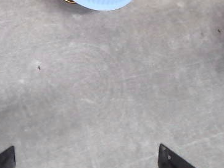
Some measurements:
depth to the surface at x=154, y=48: 31 cm
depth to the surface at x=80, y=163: 25 cm
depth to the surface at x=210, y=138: 30 cm
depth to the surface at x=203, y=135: 30 cm
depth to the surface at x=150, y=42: 31 cm
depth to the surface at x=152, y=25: 32 cm
